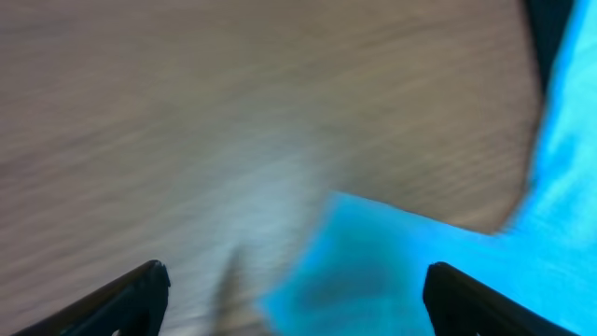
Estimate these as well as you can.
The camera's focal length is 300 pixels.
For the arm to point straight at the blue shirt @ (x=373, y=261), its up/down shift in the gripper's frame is 1.5 inches down.
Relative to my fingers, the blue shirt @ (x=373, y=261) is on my right.
